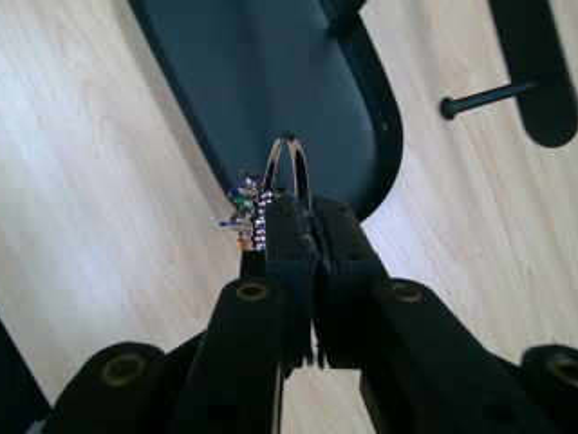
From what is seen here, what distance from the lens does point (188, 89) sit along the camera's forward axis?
1.009 ft

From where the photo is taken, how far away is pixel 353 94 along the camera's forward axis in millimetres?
335

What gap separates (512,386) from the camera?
0.172 ft

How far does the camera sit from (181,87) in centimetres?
30.6

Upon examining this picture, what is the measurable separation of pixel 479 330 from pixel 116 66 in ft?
1.298

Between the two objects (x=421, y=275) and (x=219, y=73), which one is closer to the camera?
(x=219, y=73)

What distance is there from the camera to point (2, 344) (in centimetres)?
31.6

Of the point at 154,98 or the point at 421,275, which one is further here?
the point at 421,275

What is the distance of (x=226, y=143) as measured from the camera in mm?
316

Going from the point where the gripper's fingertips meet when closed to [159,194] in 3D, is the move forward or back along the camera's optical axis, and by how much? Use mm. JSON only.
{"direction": "forward", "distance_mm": 198}

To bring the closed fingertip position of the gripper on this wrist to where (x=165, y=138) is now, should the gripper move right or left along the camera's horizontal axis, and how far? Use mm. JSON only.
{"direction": "left", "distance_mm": 103}

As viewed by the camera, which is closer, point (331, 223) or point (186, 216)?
point (331, 223)

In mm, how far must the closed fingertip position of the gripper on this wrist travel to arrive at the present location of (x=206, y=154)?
220

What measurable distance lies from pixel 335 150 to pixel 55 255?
241mm

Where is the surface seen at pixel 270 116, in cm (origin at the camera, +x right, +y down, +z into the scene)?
(-1.6, -8.2, 32.2)

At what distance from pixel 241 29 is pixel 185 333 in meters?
0.251

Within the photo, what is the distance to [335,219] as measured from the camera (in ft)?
0.339

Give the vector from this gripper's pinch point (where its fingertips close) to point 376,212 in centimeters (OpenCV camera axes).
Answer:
(7.3, -1.0, 23.8)

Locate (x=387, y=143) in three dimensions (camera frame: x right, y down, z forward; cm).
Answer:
(8.4, -6.3, 33.9)

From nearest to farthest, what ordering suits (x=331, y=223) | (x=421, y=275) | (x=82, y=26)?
(x=331, y=223) → (x=82, y=26) → (x=421, y=275)

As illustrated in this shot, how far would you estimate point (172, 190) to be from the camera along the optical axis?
313mm

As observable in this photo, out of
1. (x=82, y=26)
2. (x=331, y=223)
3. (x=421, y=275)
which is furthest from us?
(x=421, y=275)

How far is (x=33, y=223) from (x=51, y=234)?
0.61 inches

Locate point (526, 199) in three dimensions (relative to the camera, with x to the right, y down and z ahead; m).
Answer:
(0.225, -0.016, 0.381)

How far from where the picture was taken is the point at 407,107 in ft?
1.148

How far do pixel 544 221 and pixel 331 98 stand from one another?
9.48 inches

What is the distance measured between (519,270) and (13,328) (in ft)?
1.464
